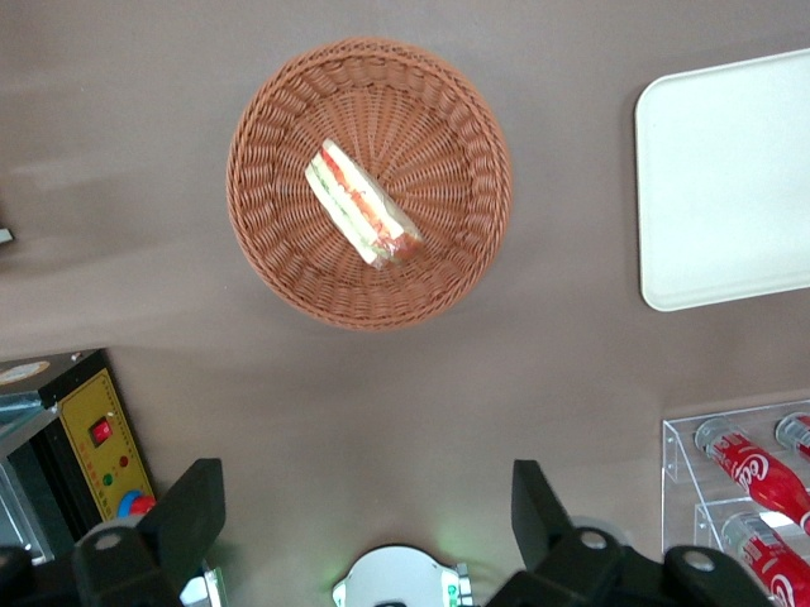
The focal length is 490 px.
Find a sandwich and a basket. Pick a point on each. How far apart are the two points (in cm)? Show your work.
Sandwich: pixel (365, 202), depth ≈ 46.6 cm
Basket: pixel (274, 252), depth ≈ 54.5 cm
Gap in the image plane ≈ 11.5 cm
Depth gap = 54.5 - 46.6 = 7.9 cm
Straight-line distance = √(gap in the image plane² + depth gap²) = √(11.5² + 7.9²) = 14.0 cm
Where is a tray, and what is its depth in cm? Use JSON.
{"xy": [727, 176], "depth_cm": 55.4}
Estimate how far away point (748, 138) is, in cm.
54.1
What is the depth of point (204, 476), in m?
0.134
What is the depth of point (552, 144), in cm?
54.3
